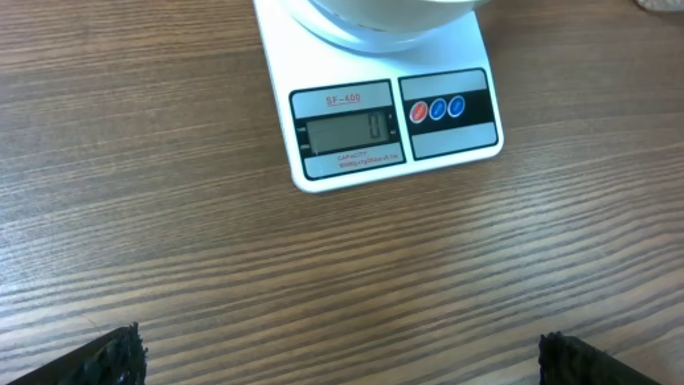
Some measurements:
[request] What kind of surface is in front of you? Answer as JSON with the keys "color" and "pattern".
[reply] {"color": "brown", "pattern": "wood grain"}
[request] The point at (314, 37) and the point at (622, 197): which one is nearer to the camera?
[reply] The closer one is the point at (314, 37).
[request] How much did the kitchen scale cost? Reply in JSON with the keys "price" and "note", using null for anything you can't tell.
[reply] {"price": null, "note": "The photo doesn't show what the scale cost, so I can't tell."}
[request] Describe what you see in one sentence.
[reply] A white digital scale with a pale, rounded object on top sits on a brown wood-grain surface, with the dark tips of my gripper visible at the bottom corners.
